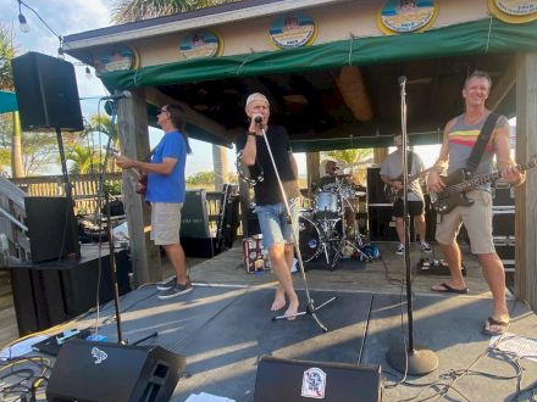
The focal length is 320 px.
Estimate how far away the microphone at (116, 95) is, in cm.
217.1
